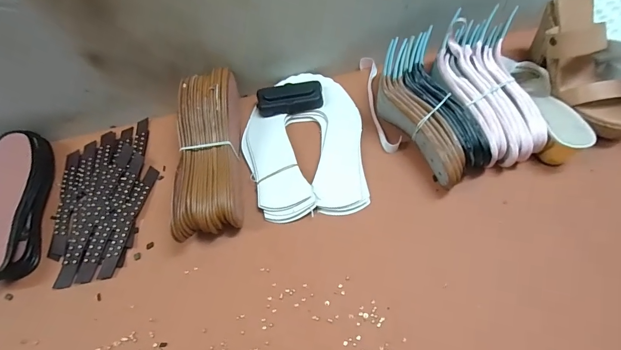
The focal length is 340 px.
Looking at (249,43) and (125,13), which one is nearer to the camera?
(125,13)

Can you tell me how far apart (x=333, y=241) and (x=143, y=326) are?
264mm

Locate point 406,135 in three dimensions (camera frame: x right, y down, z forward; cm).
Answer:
(14.7, -6.0, 52.0)

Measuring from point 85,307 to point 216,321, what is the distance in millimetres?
175

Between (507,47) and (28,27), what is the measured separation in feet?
2.960

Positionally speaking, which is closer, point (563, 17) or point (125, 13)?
point (125, 13)

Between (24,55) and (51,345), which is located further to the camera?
(24,55)

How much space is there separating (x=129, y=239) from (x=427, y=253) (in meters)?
0.413

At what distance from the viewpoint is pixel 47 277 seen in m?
0.463

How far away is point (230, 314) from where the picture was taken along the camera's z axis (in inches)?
16.86

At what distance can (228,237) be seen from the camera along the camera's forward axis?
0.475 meters

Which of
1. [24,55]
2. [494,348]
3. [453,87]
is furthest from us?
[24,55]

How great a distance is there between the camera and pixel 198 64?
52.7 centimetres

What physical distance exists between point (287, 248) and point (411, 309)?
176 mm

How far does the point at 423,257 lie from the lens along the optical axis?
45.2cm

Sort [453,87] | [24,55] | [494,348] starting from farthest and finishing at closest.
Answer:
[24,55], [453,87], [494,348]

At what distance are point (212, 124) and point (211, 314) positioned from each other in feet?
0.840

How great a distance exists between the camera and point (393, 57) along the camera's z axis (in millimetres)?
505

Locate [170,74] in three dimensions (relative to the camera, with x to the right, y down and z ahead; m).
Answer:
(-0.222, -0.158, 0.536)

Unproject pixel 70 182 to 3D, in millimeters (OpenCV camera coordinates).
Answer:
(-365, 12, 517)

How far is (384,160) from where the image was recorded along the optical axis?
517 mm

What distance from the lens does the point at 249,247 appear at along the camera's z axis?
46.9 cm

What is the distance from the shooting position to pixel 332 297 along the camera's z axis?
16.84 inches
